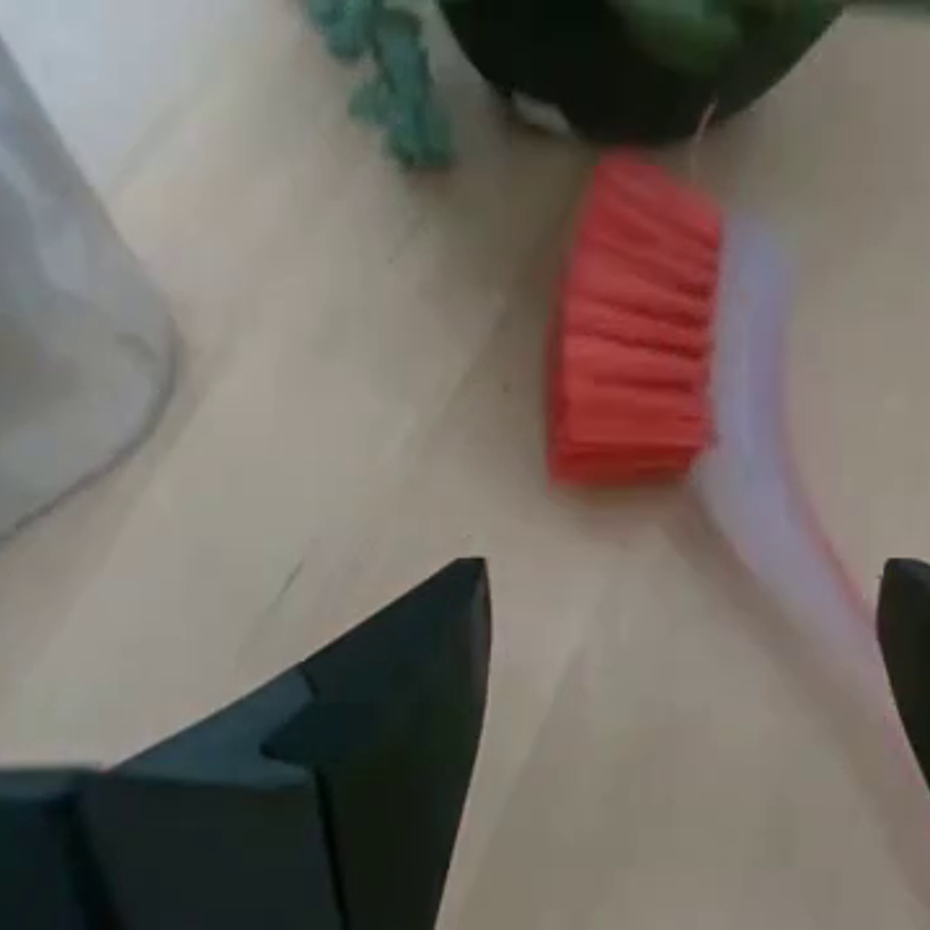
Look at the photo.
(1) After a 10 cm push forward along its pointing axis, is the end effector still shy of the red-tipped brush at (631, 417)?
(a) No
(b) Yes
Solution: (a) No
